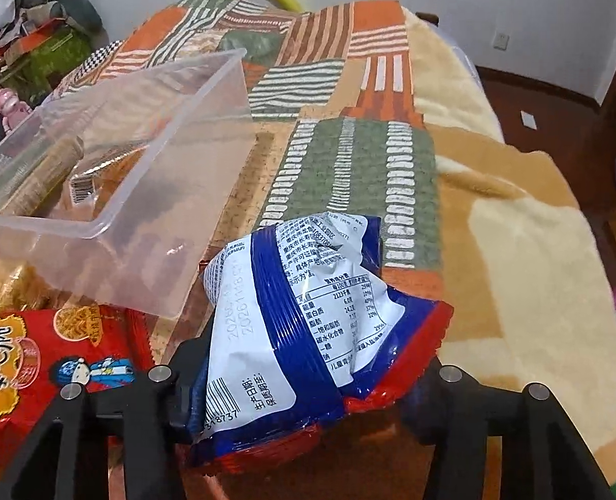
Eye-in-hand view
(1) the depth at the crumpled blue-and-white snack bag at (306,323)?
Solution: It's 7.9 cm away.
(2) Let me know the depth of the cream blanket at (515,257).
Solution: Roughly 14.6 cm.
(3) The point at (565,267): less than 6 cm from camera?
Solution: no
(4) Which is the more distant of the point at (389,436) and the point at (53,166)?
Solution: The farther one is the point at (53,166).
